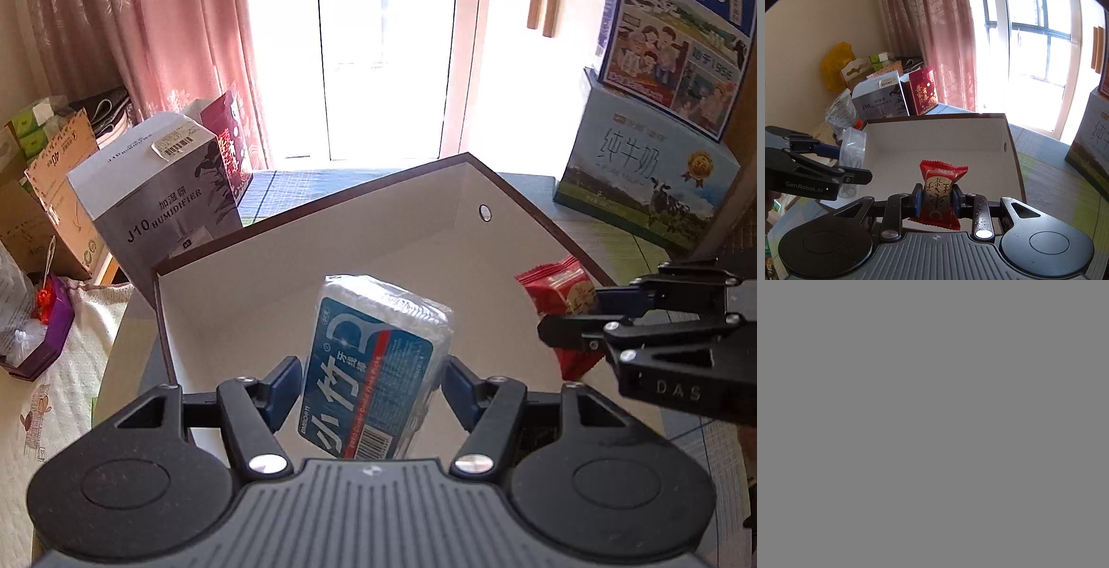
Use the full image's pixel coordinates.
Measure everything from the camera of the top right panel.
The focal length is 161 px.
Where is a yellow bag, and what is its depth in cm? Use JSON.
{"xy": [837, 64], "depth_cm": 108.7}
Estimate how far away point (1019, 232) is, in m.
0.054
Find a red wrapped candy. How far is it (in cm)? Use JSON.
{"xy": [940, 194], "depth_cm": 11.8}
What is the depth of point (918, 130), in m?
0.376
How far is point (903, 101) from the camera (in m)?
0.401
